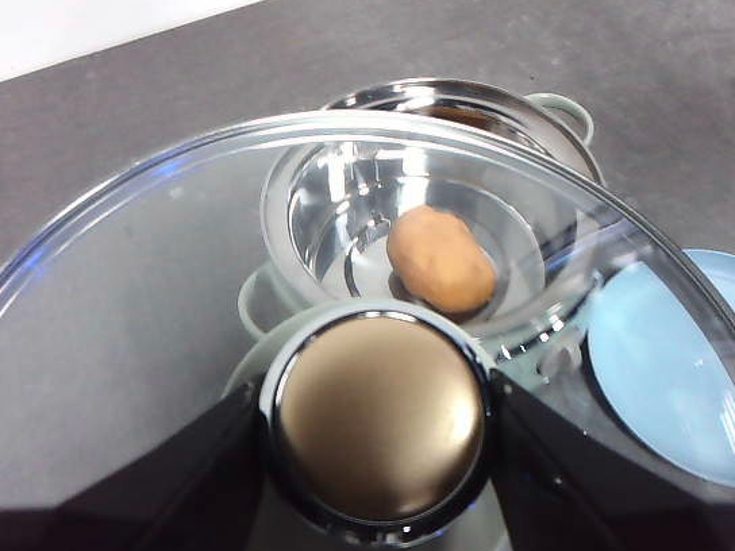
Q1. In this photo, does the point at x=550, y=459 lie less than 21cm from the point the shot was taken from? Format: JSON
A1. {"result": true}

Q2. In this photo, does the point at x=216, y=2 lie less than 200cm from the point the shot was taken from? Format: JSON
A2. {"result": true}

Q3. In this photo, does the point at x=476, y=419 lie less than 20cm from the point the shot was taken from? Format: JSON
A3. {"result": true}

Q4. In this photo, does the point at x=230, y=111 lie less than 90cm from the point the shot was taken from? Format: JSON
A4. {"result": true}

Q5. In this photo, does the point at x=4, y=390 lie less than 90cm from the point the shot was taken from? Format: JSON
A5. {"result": true}

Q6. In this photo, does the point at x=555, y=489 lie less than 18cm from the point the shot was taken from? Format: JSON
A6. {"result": true}

